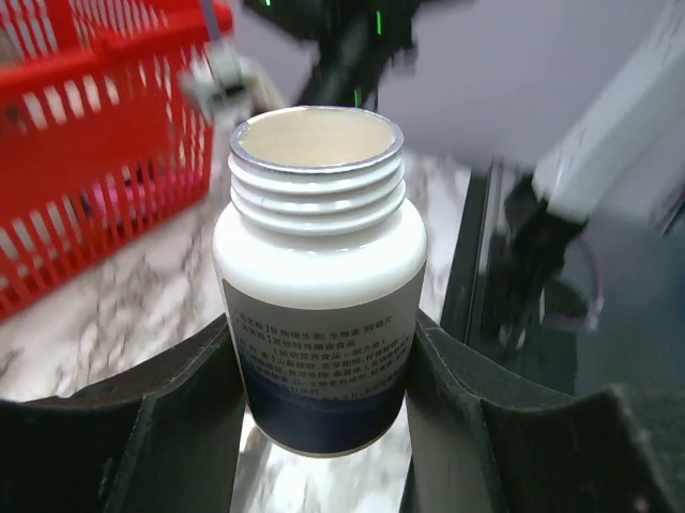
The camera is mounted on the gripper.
Of the point at (518, 353) and the point at (288, 145), the one farther from the camera is the point at (518, 353).
From the camera's viewpoint, the farther of the point at (424, 218) and the point at (463, 156) is the point at (463, 156).
Between the point at (335, 90) and the point at (351, 262), the one more in the foreground is the point at (351, 262).
The camera sees the point at (338, 114) at a depth of 0.096 m.
Between the point at (424, 218) and the point at (351, 262), the distance is 0.555 m.
Measured in 3D, the distance from the point at (463, 156) to the point at (518, 353) is 0.422 m.
